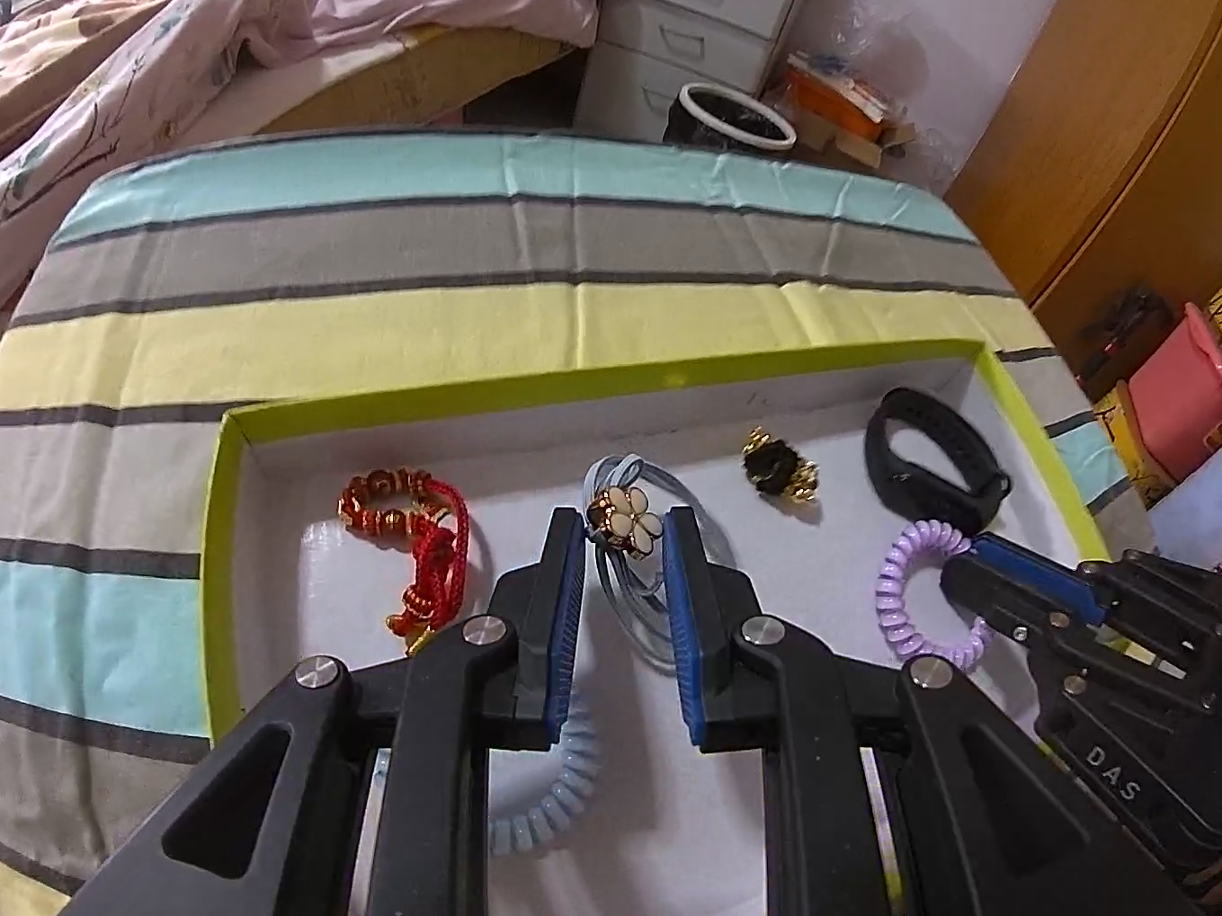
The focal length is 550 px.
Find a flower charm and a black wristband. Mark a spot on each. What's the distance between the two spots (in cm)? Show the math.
Flower charm: at (620, 516), depth ≈ 12.1 cm
Black wristband: at (910, 488), depth ≈ 17.1 cm
Gap across the image ≈ 9.9 cm
Depth gap = 17.1 - 12.1 = 5.0 cm
Total distance = √(gap across the image² + depth gap²) = √(9.9² + 5.0²) = 11.1 cm
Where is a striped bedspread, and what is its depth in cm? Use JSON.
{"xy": [206, 281], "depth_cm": 16.7}
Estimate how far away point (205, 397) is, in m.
0.14
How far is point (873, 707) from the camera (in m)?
0.06
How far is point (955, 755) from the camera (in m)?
0.05
